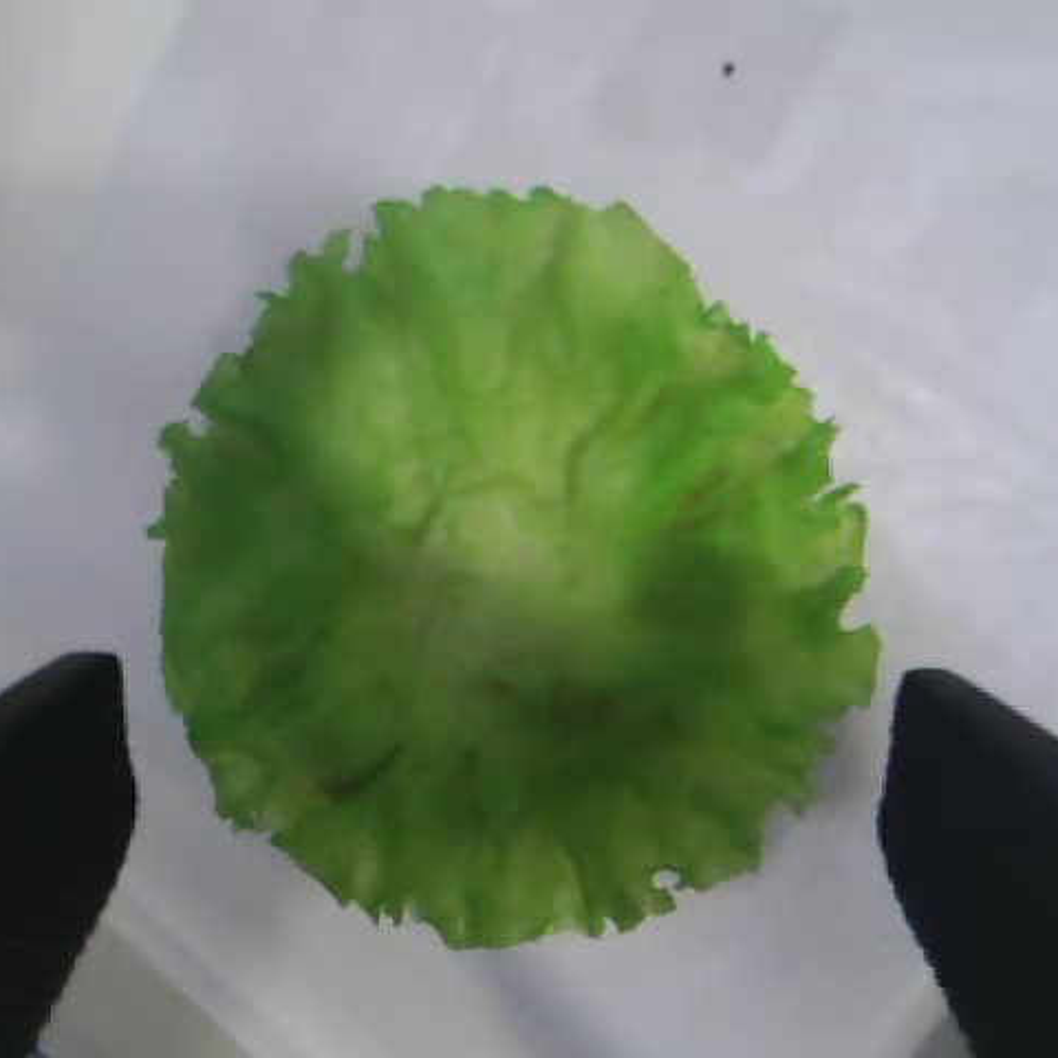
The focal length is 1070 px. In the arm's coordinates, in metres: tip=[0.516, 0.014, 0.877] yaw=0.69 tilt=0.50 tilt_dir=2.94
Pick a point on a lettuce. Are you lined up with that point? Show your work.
Lettuce: at (512, 556)
Going straight down, the gripper lands at: (610, 664)
Offset right in the picture: about -0.016 m
Offset up in the picture: about 0.016 m
Picture right, in the arm's axes = (cos(yaw), sin(yaw)) = (cos(0.69), sin(0.69)) = (0.771, 0.637)
Picture up, in the arm's axes = (-sin(yaw), cos(yaw)) = (-0.637, 0.771)
Move = offset right * picture right + offset up * picture up = -0.016 * (0.771, 0.637) + 0.016 * (-0.637, 0.771) = (-0.023, 0.002) m
New position = tip + move = (0.516, 0.014) + (-0.023, 0.002) = (0.493, 0.016) m
Distance to move = sqrt((-0.023)^2 + 0.002^2) = 0.023 m
Lined up (within 0.02 m)? 0.023 >= 0.02, so no
